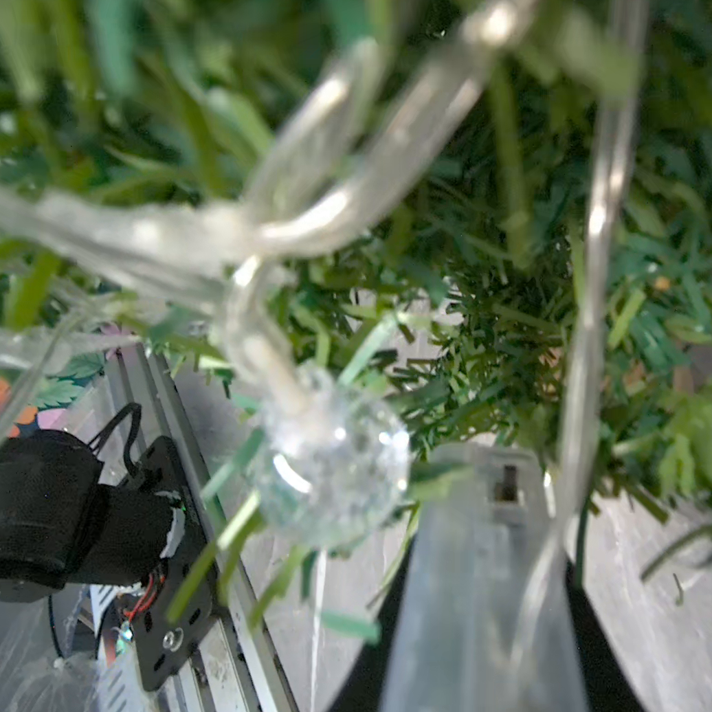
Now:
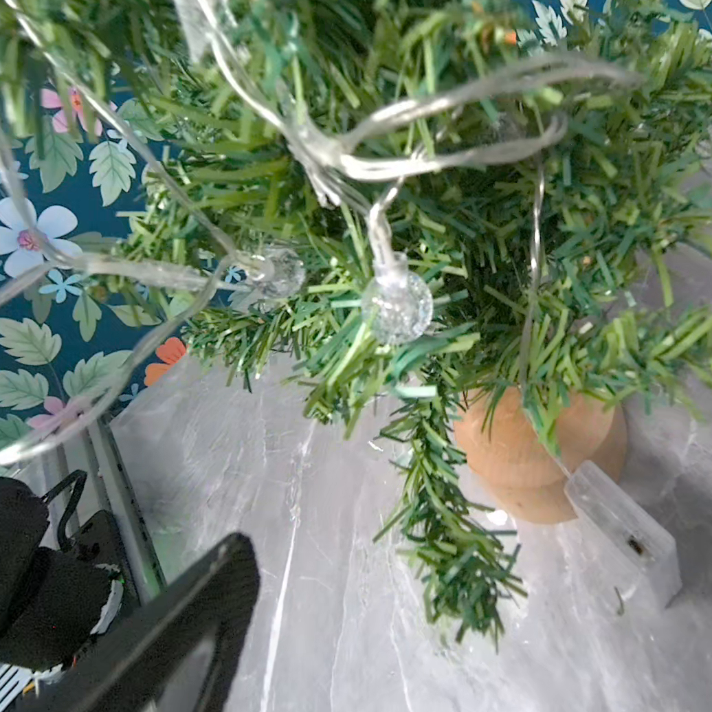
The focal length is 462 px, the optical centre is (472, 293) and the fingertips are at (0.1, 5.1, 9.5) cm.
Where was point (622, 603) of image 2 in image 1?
[681, 592]
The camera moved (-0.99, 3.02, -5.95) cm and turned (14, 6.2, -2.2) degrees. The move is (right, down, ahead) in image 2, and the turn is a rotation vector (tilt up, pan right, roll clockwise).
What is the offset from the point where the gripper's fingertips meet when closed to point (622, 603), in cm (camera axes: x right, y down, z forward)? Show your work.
In image 1: (681, 592)
Lens distortion: small
Without the rotation = (681, 592) rotated by (-14, -6.2, 2.2) degrees = (646, 775)
Shift in y = 775 - 603 = 172 px
Pixels from centre = 775 - 293 = 482 px
Depth = (focal length * move down - pixels from centre * move ahead) / shift = (462 * 3.02 - 482 * (-5.95)) / 172 = (1395.24 - (-2867.9)) / 172 = 4263.14 / 172 = 24.8 cm
Right of the camera ≈ 8.0 cm
Down from the camera ≈ 15.5 cm
From the fingertips = (right, down, depth) - fingertips = (8.0, 15.5, 24.8) - (0.1, 5.1, 9.5) = (7.9, 10.4, 15.3) cm
Between the fingers? no
